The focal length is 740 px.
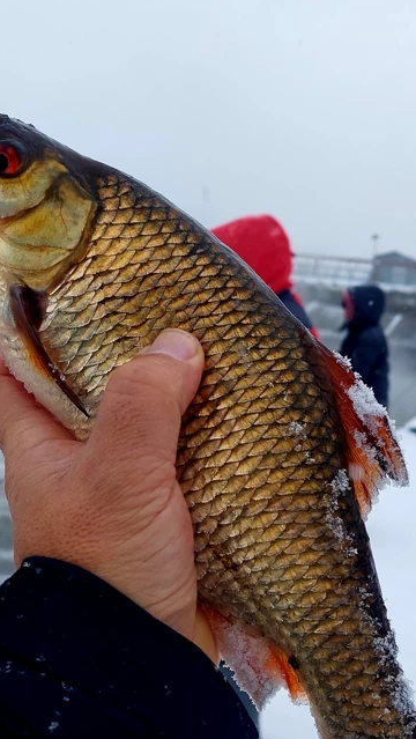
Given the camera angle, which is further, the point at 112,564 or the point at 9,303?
the point at 9,303

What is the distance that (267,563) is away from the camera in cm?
158

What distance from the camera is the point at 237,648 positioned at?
1.74 meters

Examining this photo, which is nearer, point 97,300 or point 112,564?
point 112,564

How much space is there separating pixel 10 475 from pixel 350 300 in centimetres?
623

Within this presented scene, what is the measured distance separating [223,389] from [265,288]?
0.31 m

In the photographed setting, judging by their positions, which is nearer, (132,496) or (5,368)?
(132,496)

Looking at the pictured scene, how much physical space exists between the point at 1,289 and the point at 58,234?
0.20 meters

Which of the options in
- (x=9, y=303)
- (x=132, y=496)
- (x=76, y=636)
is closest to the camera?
(x=76, y=636)

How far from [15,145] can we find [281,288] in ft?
9.96

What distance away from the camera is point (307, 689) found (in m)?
1.66

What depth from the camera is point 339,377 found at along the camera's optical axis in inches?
70.5

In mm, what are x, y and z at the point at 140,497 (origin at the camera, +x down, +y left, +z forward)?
(263, 139, 1498)

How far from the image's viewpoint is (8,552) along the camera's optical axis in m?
5.81

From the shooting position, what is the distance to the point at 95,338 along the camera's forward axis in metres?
1.71

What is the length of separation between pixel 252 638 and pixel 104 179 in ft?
3.77

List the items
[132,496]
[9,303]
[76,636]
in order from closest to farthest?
[76,636]
[132,496]
[9,303]

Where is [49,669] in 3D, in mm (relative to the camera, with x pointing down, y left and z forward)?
(502, 266, 1206)

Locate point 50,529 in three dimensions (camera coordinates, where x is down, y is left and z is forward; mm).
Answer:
(325, 322, 1483)

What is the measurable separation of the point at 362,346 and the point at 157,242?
5.77m

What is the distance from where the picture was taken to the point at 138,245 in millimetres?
1725

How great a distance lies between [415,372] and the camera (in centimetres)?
1816

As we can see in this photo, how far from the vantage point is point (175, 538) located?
1526 millimetres
